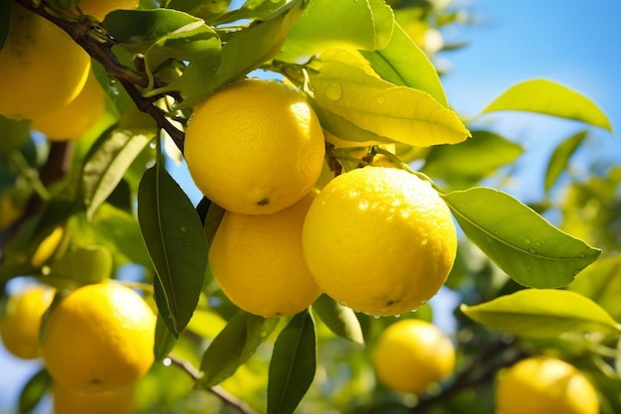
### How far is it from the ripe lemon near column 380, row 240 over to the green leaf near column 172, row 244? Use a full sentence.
The real-world distance between the ripe lemon near column 380, row 240 and the green leaf near column 172, row 244 is approximately 10.5 cm.

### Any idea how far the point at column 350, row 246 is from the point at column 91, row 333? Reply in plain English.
Straight-line distance, the point at column 350, row 246 to the point at column 91, row 333: 23.6 cm.

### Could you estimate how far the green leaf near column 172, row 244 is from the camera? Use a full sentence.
The depth at the green leaf near column 172, row 244 is 53.8 cm.

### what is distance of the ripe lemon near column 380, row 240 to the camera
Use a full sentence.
The camera is separated from the ripe lemon near column 380, row 240 by 49.9 cm.

